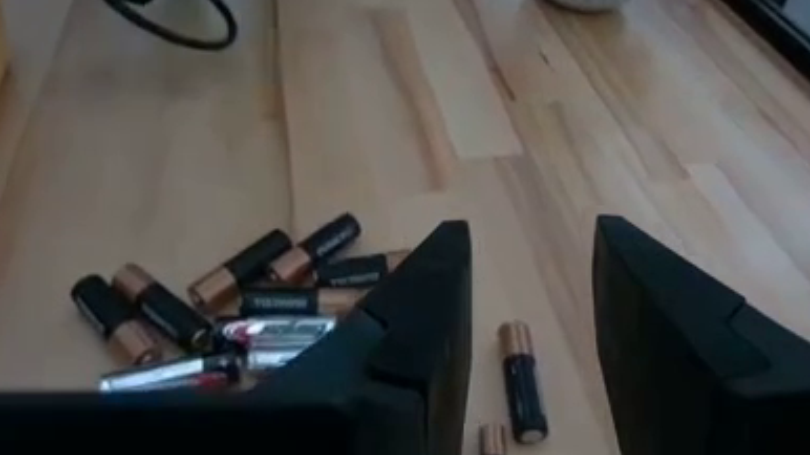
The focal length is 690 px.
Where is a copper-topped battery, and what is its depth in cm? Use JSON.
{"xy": [343, 231], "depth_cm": 32.3}
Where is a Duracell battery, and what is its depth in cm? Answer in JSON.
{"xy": [103, 307], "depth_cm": 27.4}
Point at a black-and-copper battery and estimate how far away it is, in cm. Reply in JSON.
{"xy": [164, 309], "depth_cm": 27.7}
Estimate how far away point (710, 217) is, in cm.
38.0
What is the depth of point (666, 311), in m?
0.073
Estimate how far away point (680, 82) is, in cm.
48.8
